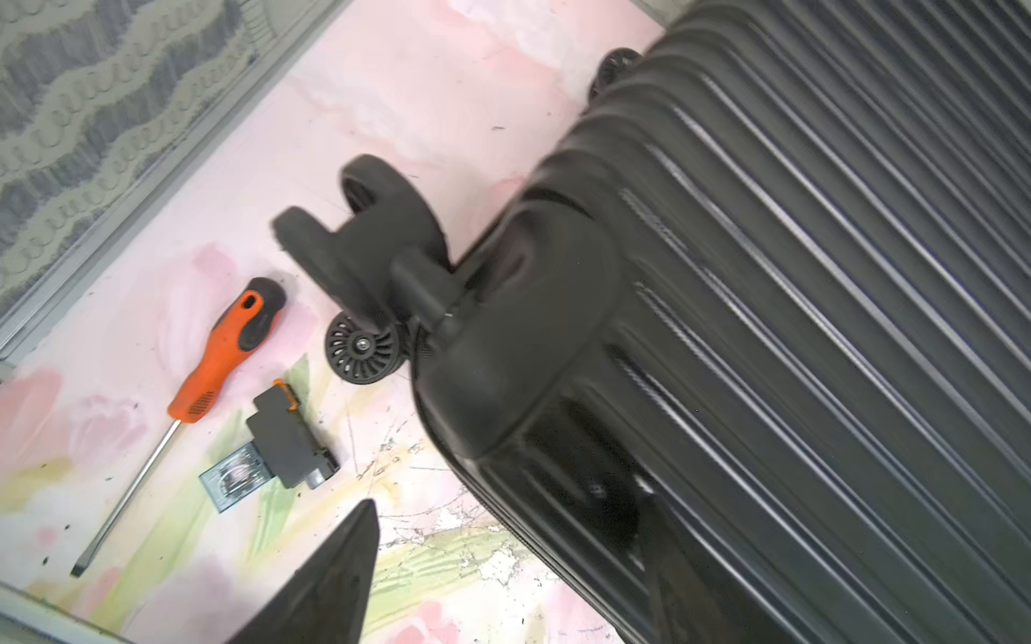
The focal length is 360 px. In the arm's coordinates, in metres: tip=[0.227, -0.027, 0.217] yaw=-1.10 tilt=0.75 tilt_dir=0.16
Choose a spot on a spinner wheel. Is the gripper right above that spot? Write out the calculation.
Spinner wheel: pixel (363, 347)
Where the gripper would land: (509, 518)
Gap right in the image ~ -0.060 m
Gap up in the image ~ 0.069 m
Image right, in the arm's axes = (cos(yaw), sin(yaw)) = (cos(-1.10), sin(-1.10)) = (0.454, -0.891)
Image up, in the arm's axes = (-sin(yaw), cos(yaw)) = (0.891, 0.454)
Move = gap right * image right + gap up * image up = -0.060 * (0.454, -0.891) + 0.069 * (0.891, 0.454) = (0.034, 0.085) m
New position = tip + move = (0.227, -0.027) + (0.034, 0.085) = (0.261, 0.058) m
Distance to move = sqrt(0.034**2 + 0.085**2) = 0.092 m
Lined up (within 0.02 m)? 0.092 >= 0.02, so no
